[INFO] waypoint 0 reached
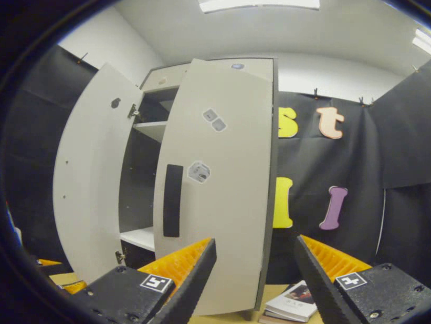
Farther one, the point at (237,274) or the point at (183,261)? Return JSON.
{"result": "point at (237,274)"}

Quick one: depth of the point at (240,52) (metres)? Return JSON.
{"result_m": 1.573}

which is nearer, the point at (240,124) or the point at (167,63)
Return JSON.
{"result": "point at (240,124)"}

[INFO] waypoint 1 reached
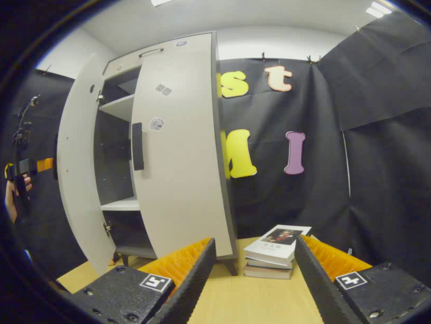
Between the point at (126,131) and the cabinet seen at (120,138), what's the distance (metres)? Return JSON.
{"result_m": 0.067}

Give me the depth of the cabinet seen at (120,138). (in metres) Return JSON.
{"result_m": 0.709}

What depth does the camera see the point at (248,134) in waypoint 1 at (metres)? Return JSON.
{"result_m": 0.944}

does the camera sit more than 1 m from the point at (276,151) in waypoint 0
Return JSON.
{"result": false}

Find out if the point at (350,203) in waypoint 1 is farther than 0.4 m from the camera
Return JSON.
{"result": true}

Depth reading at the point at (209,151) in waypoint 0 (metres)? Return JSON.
{"result_m": 0.405}

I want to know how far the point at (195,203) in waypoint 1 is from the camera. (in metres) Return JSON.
{"result_m": 0.484}

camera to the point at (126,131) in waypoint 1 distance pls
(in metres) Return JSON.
{"result_m": 0.757}

